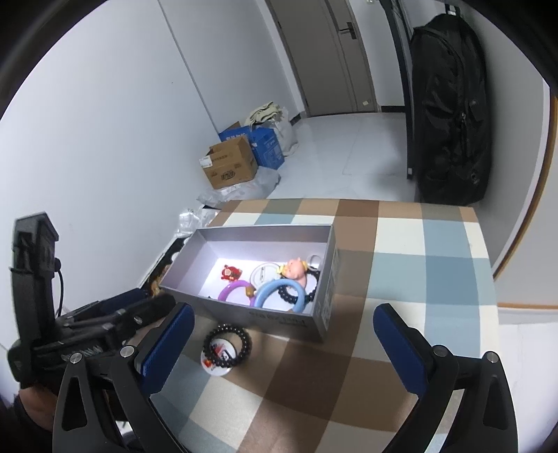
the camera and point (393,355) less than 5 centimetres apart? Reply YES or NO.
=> NO.
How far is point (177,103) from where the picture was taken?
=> 91.3 centimetres.
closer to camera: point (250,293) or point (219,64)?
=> Point (250,293).
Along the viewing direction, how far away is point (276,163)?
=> 139.7 centimetres.
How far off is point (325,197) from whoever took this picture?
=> 105.9 centimetres.
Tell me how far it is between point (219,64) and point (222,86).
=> 19.6 centimetres.
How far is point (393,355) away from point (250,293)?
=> 17.7 centimetres.
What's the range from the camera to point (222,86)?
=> 118.0 centimetres.
